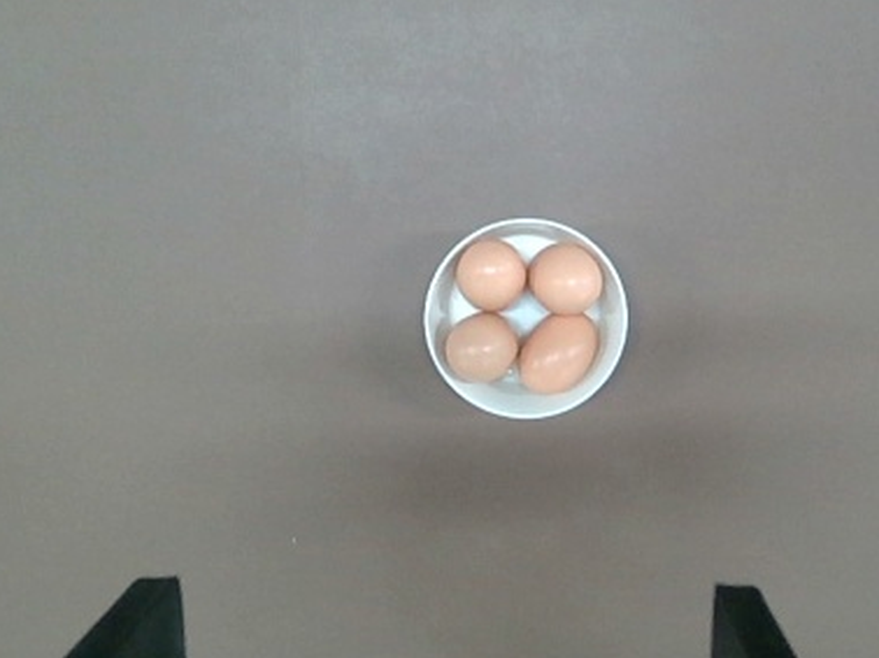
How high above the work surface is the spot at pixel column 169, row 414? around 0.000 meters
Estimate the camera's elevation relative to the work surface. around 0.572 meters
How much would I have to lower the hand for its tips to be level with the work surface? around 0.417 meters
